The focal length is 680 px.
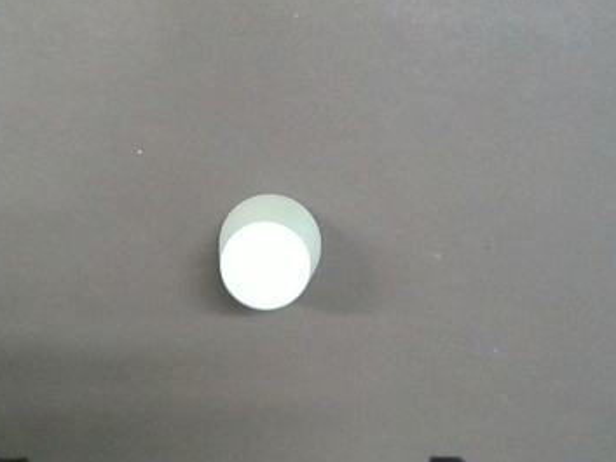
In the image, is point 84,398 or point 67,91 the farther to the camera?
point 84,398

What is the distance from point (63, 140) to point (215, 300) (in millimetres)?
165

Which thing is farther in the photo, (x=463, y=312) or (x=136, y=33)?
(x=463, y=312)

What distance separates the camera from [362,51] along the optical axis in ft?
1.600

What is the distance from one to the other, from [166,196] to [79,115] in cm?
8.7

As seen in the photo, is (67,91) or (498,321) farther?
(498,321)

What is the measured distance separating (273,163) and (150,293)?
0.446 feet

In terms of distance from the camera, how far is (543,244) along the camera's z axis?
20.10 inches

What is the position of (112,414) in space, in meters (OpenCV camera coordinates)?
(-0.155, 0.145, 0.521)

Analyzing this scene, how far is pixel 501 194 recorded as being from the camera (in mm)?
504

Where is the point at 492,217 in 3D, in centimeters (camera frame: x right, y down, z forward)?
(13.5, -1.0, 50.7)

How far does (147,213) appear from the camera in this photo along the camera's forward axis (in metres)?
0.500

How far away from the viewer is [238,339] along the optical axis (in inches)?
20.29

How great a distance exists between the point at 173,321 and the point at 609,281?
1.078 ft

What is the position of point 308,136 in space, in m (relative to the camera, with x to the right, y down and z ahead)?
(-0.001, -0.068, 0.495)

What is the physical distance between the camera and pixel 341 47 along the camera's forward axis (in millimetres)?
487

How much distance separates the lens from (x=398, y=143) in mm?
497

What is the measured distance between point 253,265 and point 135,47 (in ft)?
0.618

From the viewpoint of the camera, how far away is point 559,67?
0.493 metres

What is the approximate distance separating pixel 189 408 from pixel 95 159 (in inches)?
8.09

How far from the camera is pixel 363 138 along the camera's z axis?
49.6 centimetres
